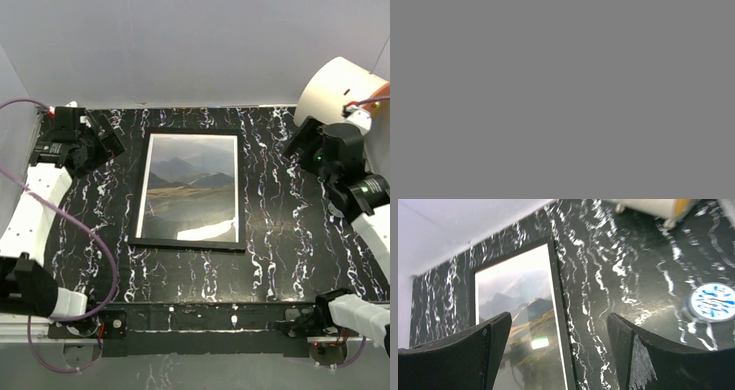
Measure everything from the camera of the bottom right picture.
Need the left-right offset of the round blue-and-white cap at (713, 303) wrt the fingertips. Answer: 248mm to the right.
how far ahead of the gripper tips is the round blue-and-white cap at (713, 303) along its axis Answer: 83mm in the pointing direction.
